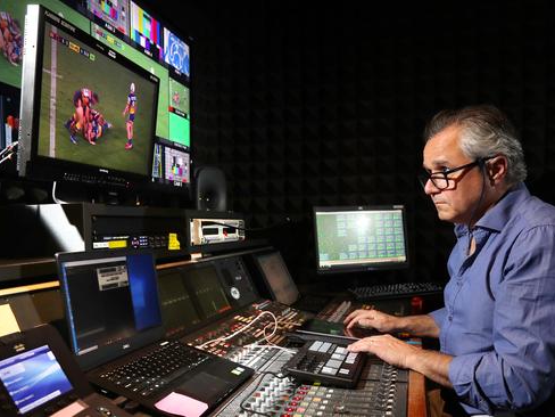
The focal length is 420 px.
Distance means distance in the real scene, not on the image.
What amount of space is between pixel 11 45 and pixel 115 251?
2.94 feet

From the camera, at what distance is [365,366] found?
125 centimetres

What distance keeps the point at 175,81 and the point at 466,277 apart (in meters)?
1.84

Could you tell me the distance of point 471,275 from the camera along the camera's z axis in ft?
4.47

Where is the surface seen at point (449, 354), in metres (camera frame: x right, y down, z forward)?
(0.56, 0.47, 1.34)

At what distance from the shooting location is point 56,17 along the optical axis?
3.80ft

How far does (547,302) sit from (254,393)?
776mm

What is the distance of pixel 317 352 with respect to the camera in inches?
49.3

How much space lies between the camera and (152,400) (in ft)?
2.96

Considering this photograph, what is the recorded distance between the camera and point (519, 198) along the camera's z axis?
1.35 meters

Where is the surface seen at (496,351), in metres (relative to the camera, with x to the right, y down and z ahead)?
(0.60, 0.39, 1.13)

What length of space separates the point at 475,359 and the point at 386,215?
5.28 feet

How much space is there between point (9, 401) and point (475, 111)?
144 centimetres

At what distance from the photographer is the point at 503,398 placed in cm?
109

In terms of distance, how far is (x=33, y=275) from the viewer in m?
1.00

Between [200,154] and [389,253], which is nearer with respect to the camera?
[389,253]

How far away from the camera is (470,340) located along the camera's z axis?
131 cm

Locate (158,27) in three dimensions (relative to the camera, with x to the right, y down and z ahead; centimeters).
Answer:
(-65, -98, 232)

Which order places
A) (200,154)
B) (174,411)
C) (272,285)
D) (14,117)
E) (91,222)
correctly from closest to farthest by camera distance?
(174,411)
(91,222)
(14,117)
(272,285)
(200,154)

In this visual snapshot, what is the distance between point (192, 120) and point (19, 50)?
1.10m

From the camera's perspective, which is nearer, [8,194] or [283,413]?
[283,413]

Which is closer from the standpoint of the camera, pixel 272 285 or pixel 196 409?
pixel 196 409

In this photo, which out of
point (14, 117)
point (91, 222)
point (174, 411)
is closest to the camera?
point (174, 411)
